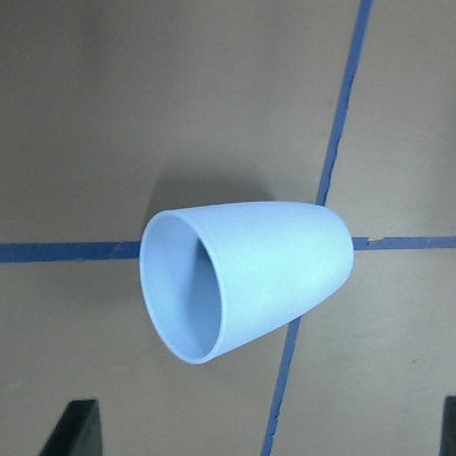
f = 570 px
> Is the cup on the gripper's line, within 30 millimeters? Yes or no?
Yes.
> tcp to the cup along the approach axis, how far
122 millimeters.
